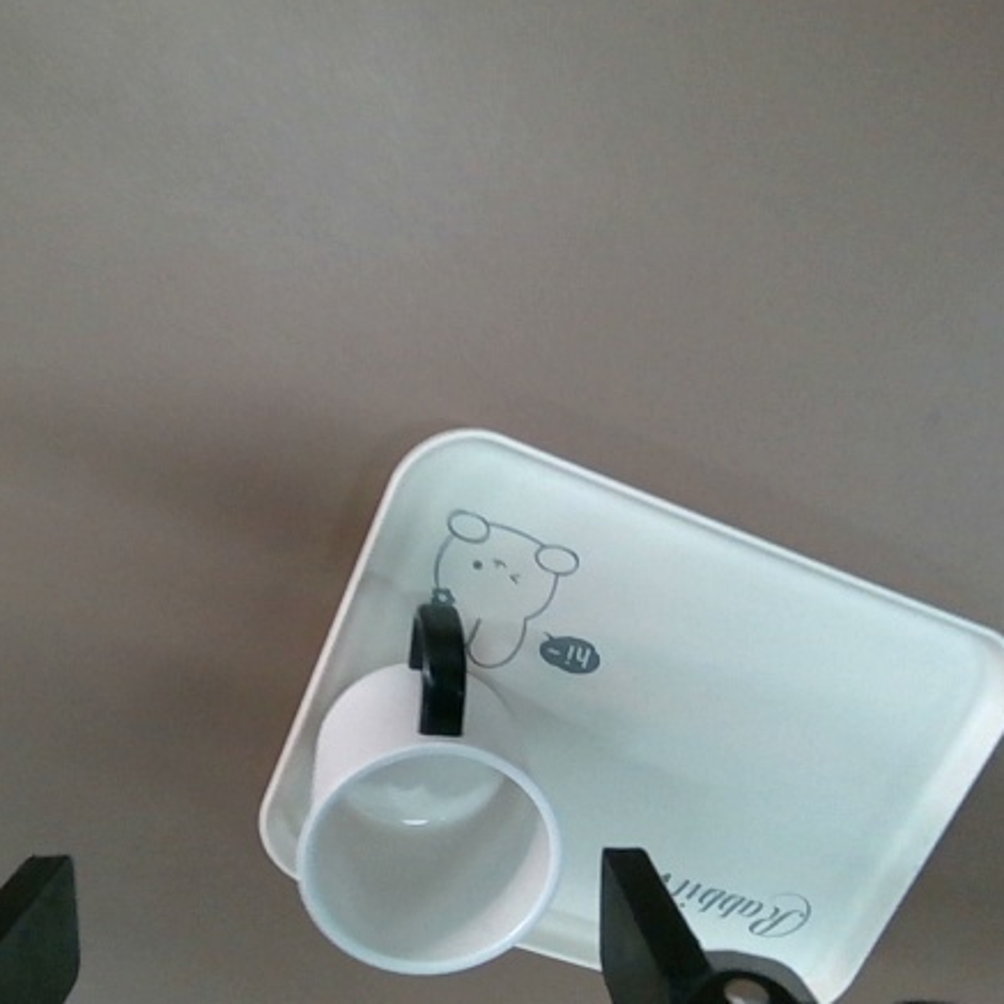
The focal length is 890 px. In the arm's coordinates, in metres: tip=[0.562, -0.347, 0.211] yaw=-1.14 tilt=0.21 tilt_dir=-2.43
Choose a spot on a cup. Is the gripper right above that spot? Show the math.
Cup: at (430, 842)
Spot straight below the gripper: (342, 535)
Offset right in the image ≈ 0.034 m
Offset up in the image ≈ -0.143 m
Image right, in the arm's axes = (cos(yaw), sin(yaw)) = (cos(-1.14), sin(-1.14)) = (0.418, -0.909)
Image up, in the arm's axes = (-sin(yaw), cos(yaw)) = (0.909, 0.418)
Move = offset right · image right + offset up · image up = 0.034 · (0.418, -0.909) + (-0.143) · (0.909, 0.418) = (-0.116, -0.091) m
Goal = tip + move = (0.562, -0.347) + (-0.116, -0.091) = (0.446, -0.438) m
Length of the move = √((-0.116)² + (-0.091)²) = 0.147 m
Lined up (within 0.02 m)? 0.147 ≥ 0.02, so no
